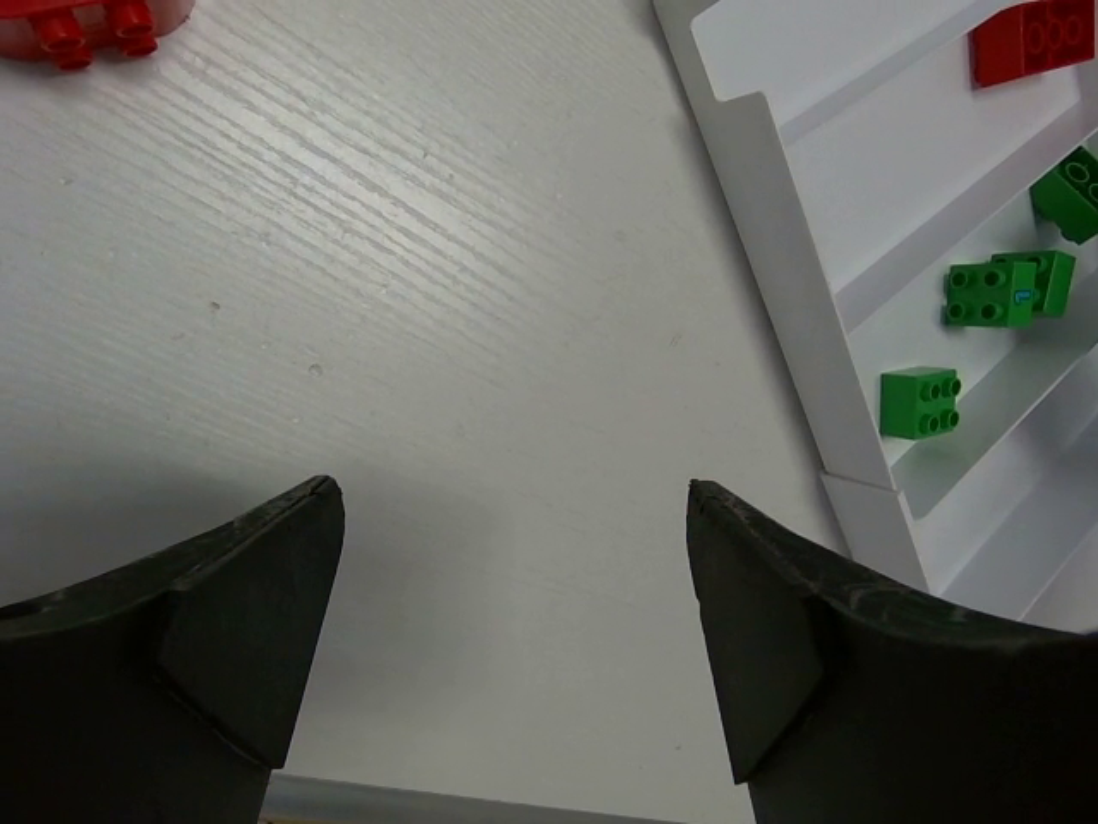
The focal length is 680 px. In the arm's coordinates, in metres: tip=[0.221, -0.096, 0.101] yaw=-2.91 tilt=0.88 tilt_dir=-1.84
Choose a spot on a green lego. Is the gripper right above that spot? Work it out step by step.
Green lego: pixel (917, 395)
Where the gripper would land: (387, 435)
Gap right in the picture ≈ 0.247 m
Gap up in the picture ≈ 0.003 m
Picture right, in the arm's axes = (cos(yaw), sin(yaw)) = (cos(-2.91), sin(-2.91)) = (-0.973, -0.230)
Picture up, in the arm's axes = (-sin(yaw), cos(yaw)) = (0.230, -0.973)
Move = gap right × picture right + gap up × picture up = 0.247 × (-0.973, -0.230) + 0.003 × (0.230, -0.973) = (-0.240, -0.060) m
Target = tip + move = (0.221, -0.096) + (-0.240, -0.060) = (-0.019, -0.156) m
Length of the move = √((-0.240)² + (-0.060)²) = 0.247 m
Lined up (within 0.02 m)? 0.247 ≥ 0.02, so no
